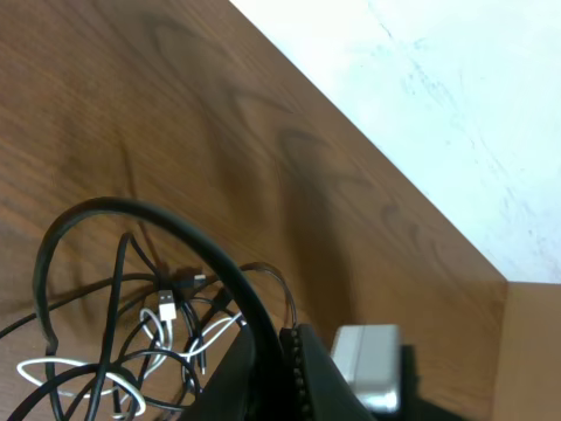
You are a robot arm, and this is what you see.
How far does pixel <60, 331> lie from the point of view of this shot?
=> 12.7 inches
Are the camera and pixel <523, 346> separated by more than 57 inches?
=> no
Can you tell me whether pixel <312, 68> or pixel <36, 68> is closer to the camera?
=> pixel <36, 68>
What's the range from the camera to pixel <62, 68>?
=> 13.2 inches
